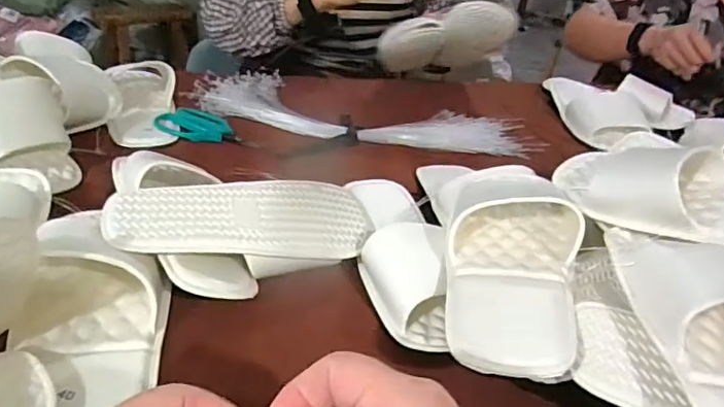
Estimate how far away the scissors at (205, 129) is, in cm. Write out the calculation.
Edges: (153, 124), (256, 145)
Actual size across the line of sight ≈ 13.1 cm
Size in pixels = √((256 − 153)² + (145 − 124)²) = 105 px
Focal length ≈ 580 px
Depth = focal length × actual size ÷ size in pixels = 580 × 13.1 ÷ 105 = 72.4 cm
